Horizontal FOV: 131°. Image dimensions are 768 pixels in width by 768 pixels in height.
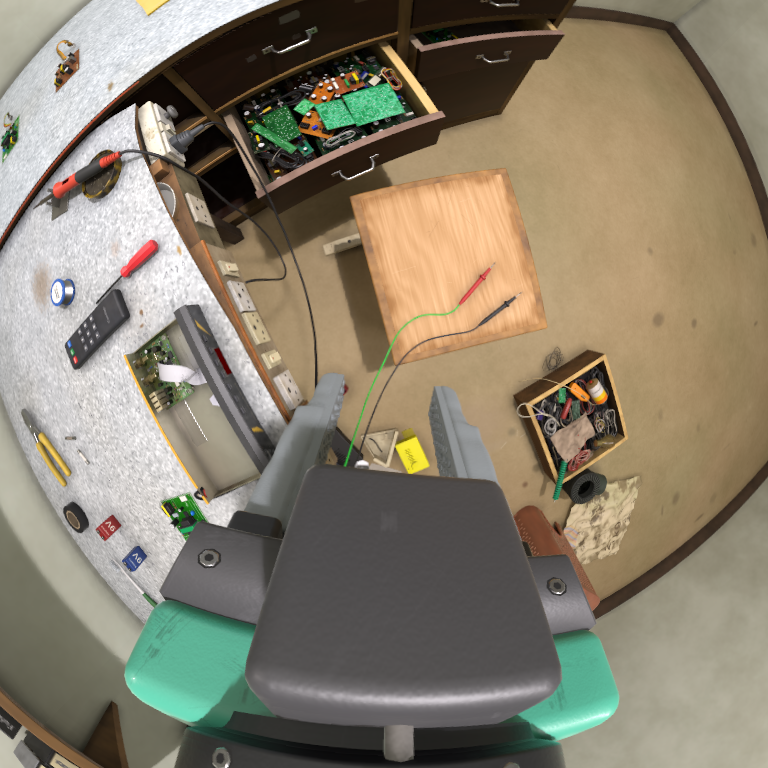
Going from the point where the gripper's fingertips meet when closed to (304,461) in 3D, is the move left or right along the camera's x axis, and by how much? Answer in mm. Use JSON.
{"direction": "left", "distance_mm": 26}

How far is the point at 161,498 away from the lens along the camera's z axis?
1.349ft

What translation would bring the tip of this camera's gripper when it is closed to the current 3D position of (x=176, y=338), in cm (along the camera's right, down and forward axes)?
(-25.5, -6.1, 18.6)

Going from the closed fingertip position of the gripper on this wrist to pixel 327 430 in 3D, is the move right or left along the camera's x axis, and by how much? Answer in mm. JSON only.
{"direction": "left", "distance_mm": 23}

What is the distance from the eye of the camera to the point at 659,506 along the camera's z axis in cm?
128.1

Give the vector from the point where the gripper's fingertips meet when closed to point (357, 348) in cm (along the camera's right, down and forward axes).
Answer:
(-9.0, -12.4, 94.5)

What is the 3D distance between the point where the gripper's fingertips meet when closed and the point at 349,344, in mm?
959

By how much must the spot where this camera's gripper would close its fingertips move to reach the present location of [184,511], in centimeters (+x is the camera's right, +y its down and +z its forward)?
(-29.6, 18.3, 24.3)

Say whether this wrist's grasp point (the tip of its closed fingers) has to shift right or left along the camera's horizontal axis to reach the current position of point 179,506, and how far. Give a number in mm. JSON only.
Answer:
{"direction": "left", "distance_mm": 304}

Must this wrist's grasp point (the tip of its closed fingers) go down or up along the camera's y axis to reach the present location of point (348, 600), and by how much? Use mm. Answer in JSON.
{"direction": "down", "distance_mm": 16}

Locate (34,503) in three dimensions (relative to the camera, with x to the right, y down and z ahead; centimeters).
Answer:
(-73.0, 25.0, 39.5)

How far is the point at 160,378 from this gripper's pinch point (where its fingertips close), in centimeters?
31.5

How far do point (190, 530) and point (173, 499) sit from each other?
5.2 centimetres

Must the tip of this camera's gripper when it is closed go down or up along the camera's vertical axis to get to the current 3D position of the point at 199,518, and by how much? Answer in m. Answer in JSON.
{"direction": "down", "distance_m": 0.192}

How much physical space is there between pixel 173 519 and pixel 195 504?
0.209 feet

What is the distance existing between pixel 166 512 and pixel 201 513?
0.196ft

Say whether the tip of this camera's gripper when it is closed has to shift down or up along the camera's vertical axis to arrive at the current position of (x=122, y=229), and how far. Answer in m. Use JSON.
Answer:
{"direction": "up", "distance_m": 0.216}

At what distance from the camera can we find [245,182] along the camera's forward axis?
92.8cm

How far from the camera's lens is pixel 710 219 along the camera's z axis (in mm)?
953

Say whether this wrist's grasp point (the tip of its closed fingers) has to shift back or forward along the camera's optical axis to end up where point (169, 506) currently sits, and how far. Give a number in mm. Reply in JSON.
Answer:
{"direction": "forward", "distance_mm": 237}
